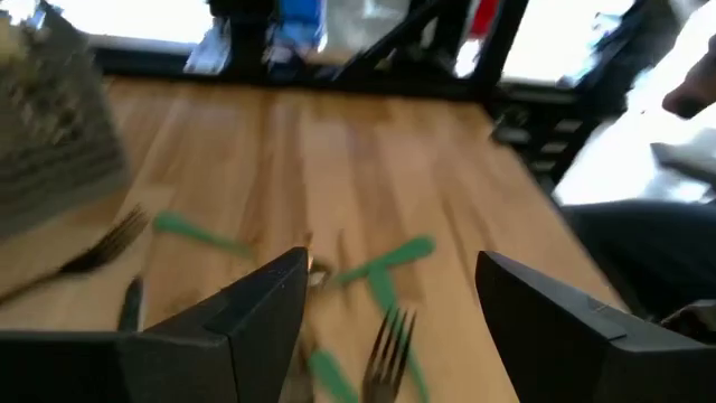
If you stood in front of the camera looking at it, would the basket seen at (56, 123) be on your left?
no

Would a gripper entering from the left border of the photo reach the basket seen at (56, 123) sooner than one entering from the right border?
yes

